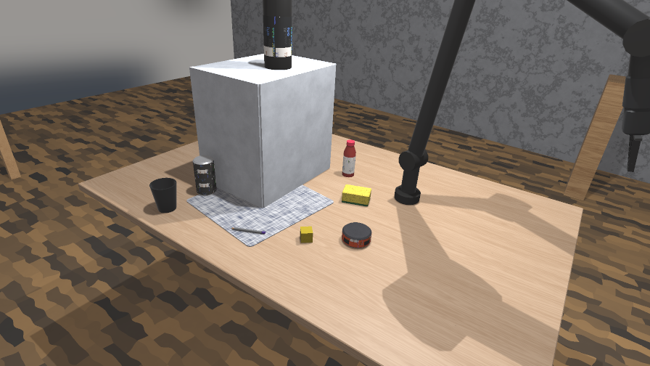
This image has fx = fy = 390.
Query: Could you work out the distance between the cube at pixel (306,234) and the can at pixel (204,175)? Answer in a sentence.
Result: distance from the cube at pixel (306,234) to the can at pixel (204,175) is roughly 0.42 metres
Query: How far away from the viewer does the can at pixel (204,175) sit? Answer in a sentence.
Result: By my estimate, the can at pixel (204,175) is 1.26 metres from the camera.
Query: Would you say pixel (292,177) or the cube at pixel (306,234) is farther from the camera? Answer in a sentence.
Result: Of pixel (292,177) and the cube at pixel (306,234), the camera is farther from pixel (292,177).
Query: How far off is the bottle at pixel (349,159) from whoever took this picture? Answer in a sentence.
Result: From the lens, the bottle at pixel (349,159) is about 1.44 metres away.
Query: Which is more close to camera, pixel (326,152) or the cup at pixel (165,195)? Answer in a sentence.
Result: In the comparison between pixel (326,152) and the cup at pixel (165,195), the closer to the camera is the cup at pixel (165,195).
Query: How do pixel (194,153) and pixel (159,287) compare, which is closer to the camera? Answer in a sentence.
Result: Of pixel (194,153) and pixel (159,287), the camera is closer to pixel (194,153).
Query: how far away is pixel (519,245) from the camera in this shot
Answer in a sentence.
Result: The range from the camera to pixel (519,245) is 1.14 metres.
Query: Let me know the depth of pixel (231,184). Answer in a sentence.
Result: Pixel (231,184) appears at a camera distance of 1.30 metres.
